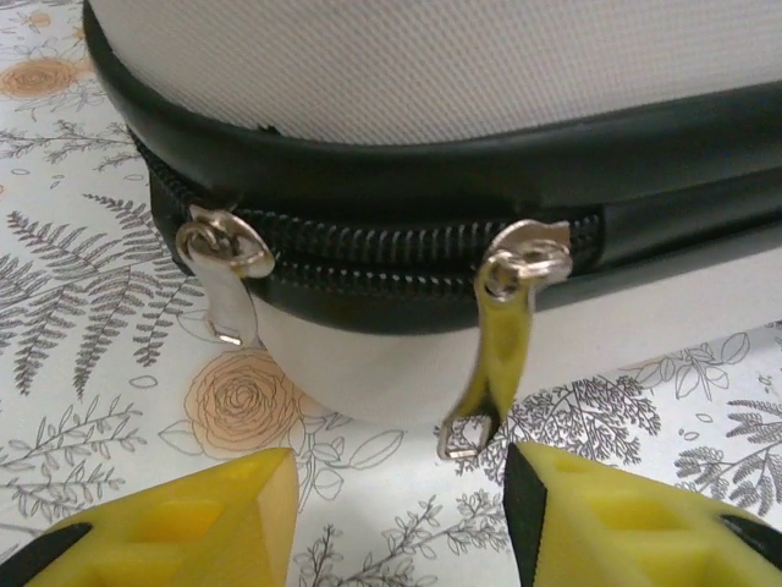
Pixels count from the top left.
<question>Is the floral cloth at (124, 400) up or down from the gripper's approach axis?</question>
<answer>down</answer>
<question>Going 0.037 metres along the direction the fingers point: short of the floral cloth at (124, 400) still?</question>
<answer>yes</answer>
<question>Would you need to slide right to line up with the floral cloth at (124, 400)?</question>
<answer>no</answer>
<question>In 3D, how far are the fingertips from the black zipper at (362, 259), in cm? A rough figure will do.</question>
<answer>5</answer>
